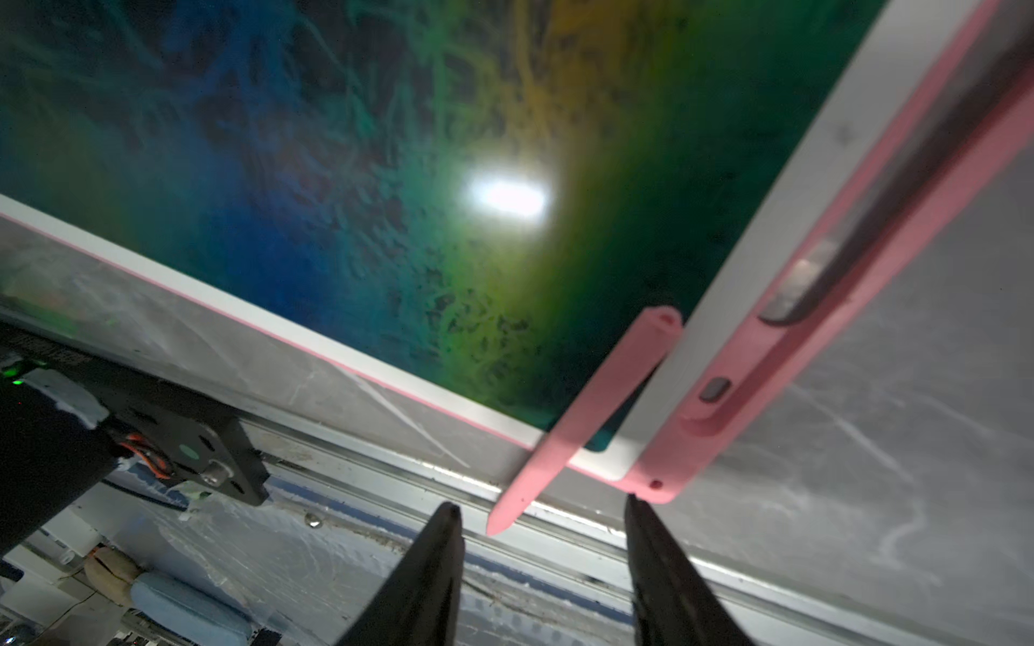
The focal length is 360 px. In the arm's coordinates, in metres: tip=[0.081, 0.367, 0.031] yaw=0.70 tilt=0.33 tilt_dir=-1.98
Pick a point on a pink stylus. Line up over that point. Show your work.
Pink stylus: pixel (651, 335)
Going straight down, the gripper lands at: (542, 461)
Gap right in the picture ≈ 0.021 m
Gap up in the picture ≈ 0.050 m
Picture right, in the arm's axes = (cos(yaw), sin(yaw)) = (cos(0.70), sin(0.70)) = (0.765, 0.644)
Picture up, in the arm's axes = (-sin(yaw), cos(yaw)) = (-0.644, 0.765)
Move = gap right × picture right + gap up × picture up = 0.021 × (0.765, 0.644) + 0.050 × (-0.644, 0.765) = (-0.016, 0.052) m
Goal = tip + move = (0.081, 0.367) + (-0.016, 0.052) = (0.065, 0.419) m
Length of the move = √((-0.016)² + 0.052²) = 0.054 m
Already lined up (within 0.02 m)? 0.054 ≥ 0.02, so no
